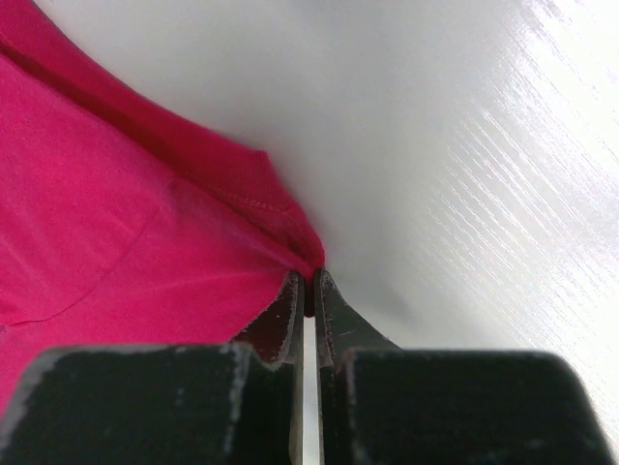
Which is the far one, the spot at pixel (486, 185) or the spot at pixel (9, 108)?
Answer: the spot at pixel (9, 108)
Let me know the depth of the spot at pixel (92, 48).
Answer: approximately 132 millimeters
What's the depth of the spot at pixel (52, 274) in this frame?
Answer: approximately 198 millimeters
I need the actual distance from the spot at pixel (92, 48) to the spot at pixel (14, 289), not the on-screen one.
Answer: approximately 157 millimeters
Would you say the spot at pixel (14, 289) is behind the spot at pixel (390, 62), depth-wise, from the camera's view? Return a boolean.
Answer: true
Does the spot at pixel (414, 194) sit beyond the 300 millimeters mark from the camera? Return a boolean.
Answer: false
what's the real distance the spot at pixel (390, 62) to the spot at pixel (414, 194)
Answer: approximately 40 millimeters
